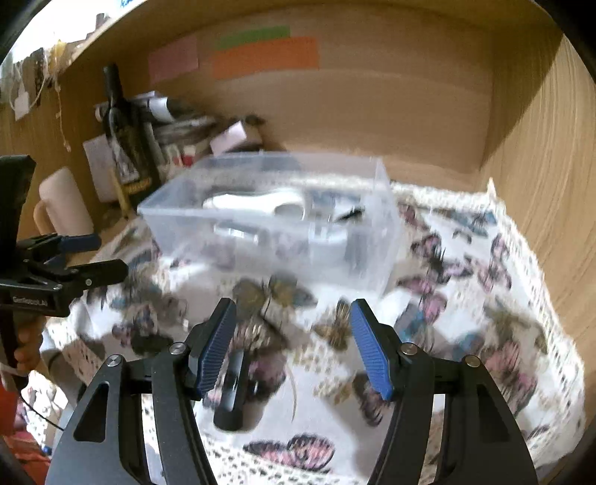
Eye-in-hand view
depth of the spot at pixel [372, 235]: 161 millimeters
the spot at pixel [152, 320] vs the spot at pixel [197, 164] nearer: the spot at pixel [152, 320]
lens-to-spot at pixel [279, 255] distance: 202 millimeters
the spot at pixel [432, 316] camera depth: 174 millimeters
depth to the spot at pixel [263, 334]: 179 millimeters
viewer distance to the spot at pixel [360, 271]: 189 millimeters
